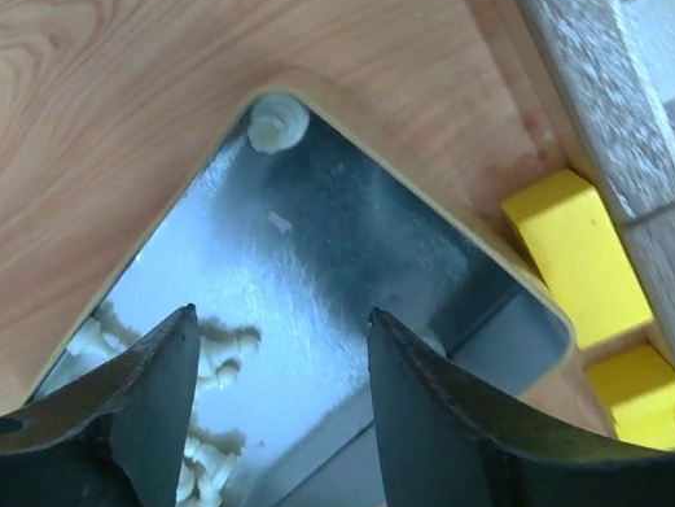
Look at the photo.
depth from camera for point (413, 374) 100 millimeters or so.
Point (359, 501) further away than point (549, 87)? Yes.
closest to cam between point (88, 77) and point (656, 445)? Point (88, 77) is closer.
